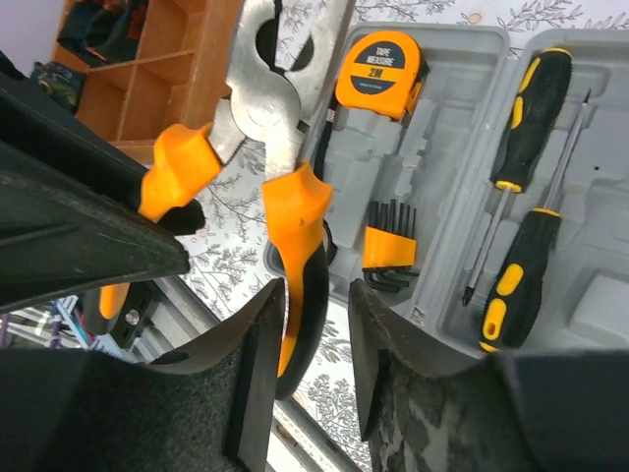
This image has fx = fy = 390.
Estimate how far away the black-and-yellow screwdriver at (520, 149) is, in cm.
22.4
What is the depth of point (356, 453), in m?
0.258
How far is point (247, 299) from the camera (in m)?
0.322
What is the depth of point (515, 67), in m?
0.231
